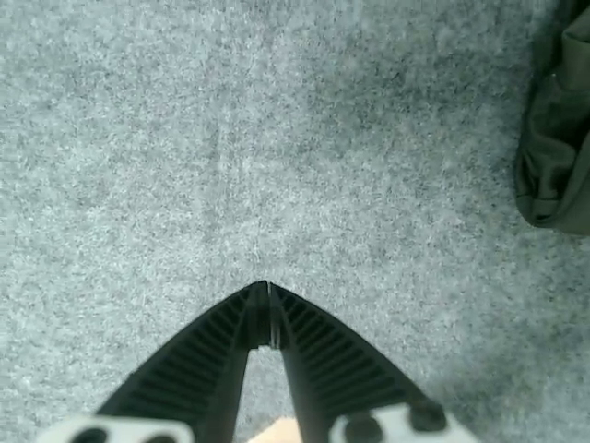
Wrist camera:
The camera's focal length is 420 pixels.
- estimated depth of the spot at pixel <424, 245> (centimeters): 21.1
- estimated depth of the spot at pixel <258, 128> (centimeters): 19.5
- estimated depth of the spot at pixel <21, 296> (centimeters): 22.6
